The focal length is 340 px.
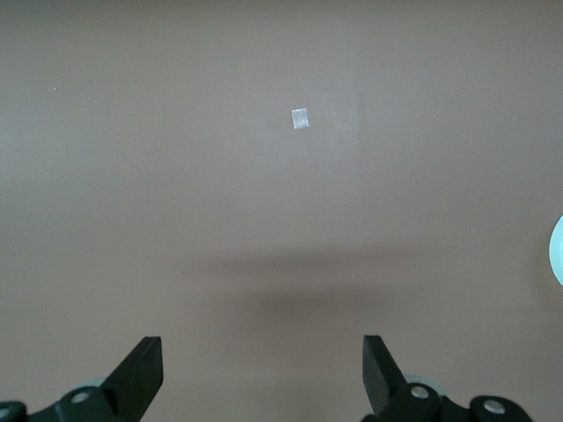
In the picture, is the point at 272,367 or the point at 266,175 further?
the point at 272,367

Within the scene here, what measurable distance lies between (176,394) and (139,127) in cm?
48.6

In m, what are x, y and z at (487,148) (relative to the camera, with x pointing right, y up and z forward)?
(0.316, 0.104, 0.525)

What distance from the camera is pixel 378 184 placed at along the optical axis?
0.547 meters

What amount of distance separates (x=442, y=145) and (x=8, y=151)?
2.411 feet

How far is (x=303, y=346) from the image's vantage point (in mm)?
593

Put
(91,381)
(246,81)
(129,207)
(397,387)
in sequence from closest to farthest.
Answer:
(397,387) → (246,81) → (129,207) → (91,381)

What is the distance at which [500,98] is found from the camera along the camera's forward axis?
0.514 meters

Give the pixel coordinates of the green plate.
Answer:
(558,251)

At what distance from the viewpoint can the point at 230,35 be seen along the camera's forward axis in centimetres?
53.6

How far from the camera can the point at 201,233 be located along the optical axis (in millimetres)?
583

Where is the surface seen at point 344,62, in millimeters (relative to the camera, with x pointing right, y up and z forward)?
(93, 236, 526)

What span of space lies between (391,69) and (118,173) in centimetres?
47.8

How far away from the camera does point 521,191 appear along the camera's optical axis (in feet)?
1.735

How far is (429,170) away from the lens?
53.7 cm

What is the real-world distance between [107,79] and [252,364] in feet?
1.797

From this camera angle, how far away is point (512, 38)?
501mm

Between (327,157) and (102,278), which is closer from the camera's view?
(327,157)

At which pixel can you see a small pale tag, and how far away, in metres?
(300, 118), 0.544 metres
